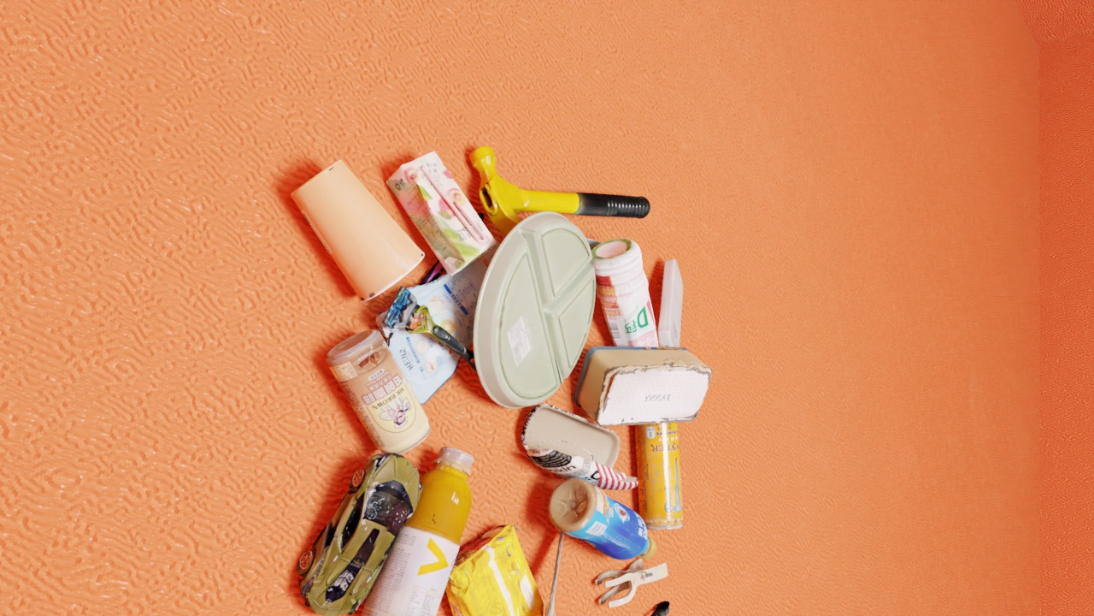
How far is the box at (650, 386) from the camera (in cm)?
99.5
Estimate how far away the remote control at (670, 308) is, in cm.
109.1
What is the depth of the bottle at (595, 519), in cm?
95.5
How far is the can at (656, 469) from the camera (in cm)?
104.7
